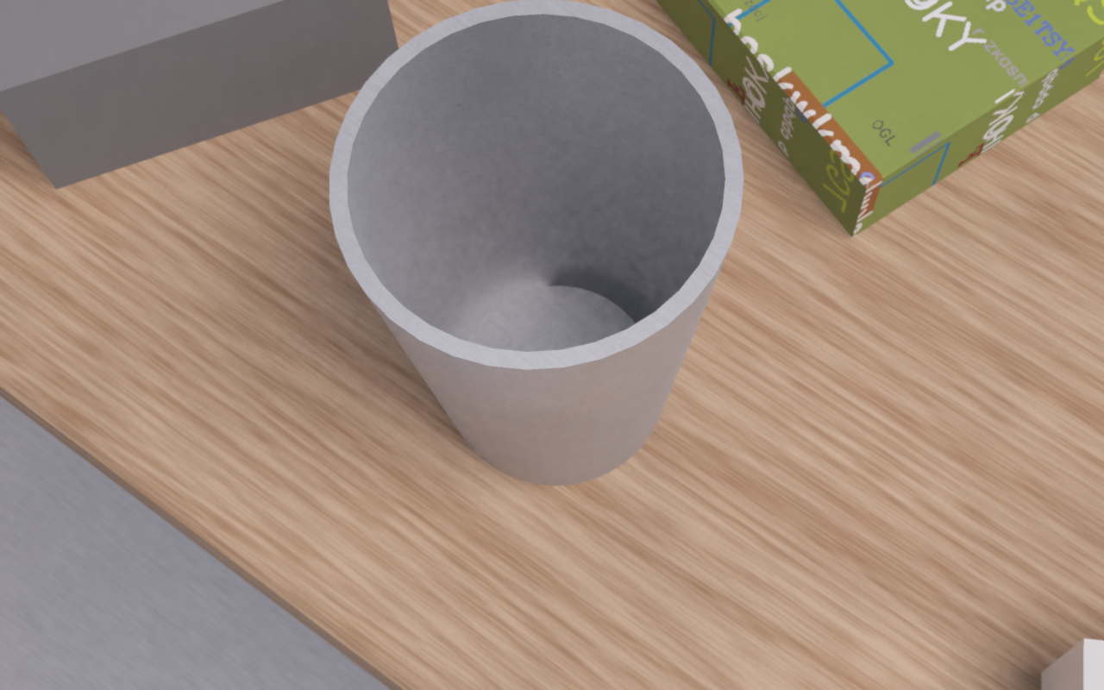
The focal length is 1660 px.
The cup at (540, 224): less than 20 cm from camera?
A: No
B: Yes
A
How far back from the lens is the point at (463, 198)?
A: 141 cm
B: 53 cm
C: 32 cm
D: 86 cm
C
What's the distance from my viewpoint to the point at (1085, 234)?
A: 37 cm
B: 79 cm
C: 167 cm
D: 356 cm
A
how far apart the point at (463, 198) and the point at (199, 266)
A: 8 cm
B: 15 cm
A
Along the viewing direction, how far away is the point at (966, 111)?
A: 35 cm
B: 168 cm
C: 59 cm
D: 100 cm
A
Find the depth of the point at (979, 90).
A: 14 cm
B: 58 cm
C: 22 cm
D: 36 cm
D
How much distance separates the camera from the point at (199, 266)?
A: 26 cm
B: 38 cm
C: 19 cm
D: 53 cm
B
